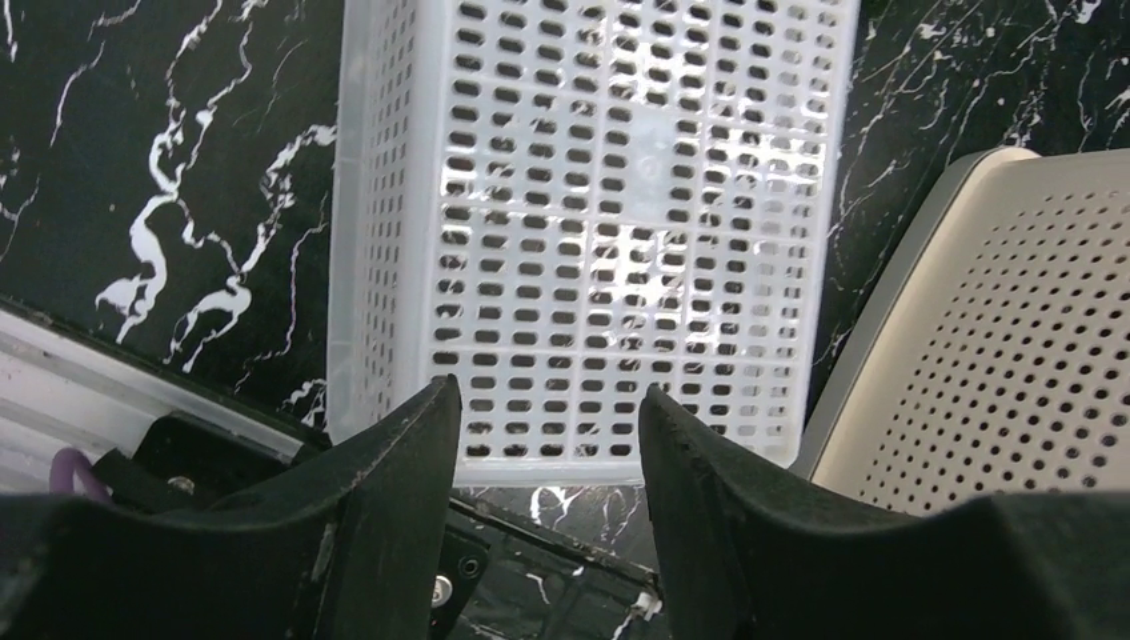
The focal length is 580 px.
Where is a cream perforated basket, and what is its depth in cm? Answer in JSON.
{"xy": [590, 140], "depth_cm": 23.4}
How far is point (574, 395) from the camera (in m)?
0.246
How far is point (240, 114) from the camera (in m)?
0.288
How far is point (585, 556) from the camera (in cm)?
36.9
